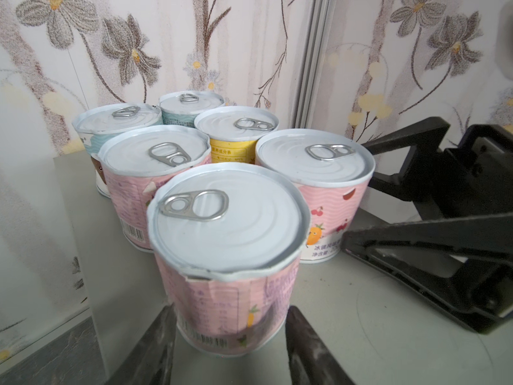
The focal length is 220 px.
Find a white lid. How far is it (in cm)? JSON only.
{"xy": [285, 147], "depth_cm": 15.1}
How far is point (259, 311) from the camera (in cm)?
8.6
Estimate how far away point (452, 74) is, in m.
0.452
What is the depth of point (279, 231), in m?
0.090
